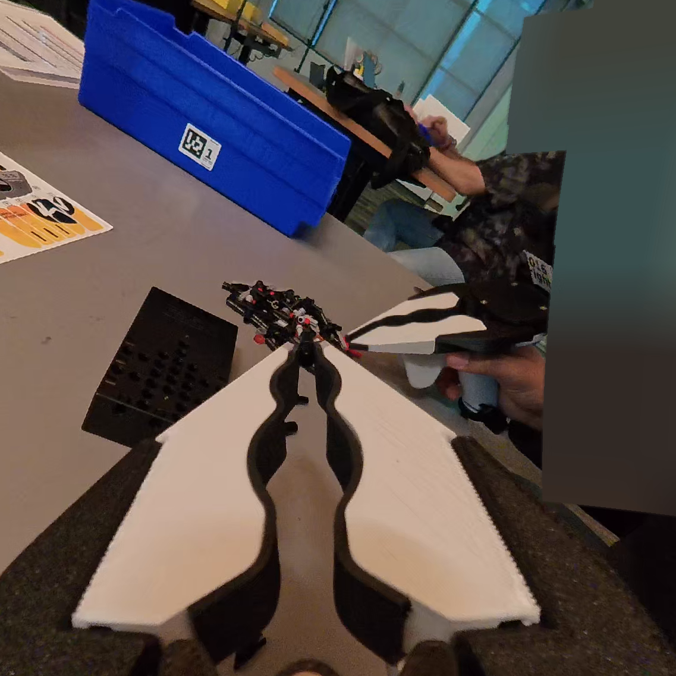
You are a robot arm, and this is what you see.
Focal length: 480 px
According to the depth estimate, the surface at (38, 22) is 68 cm from the camera.
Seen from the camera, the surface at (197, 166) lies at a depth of 54 cm.
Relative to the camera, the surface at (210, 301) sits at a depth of 36 cm.
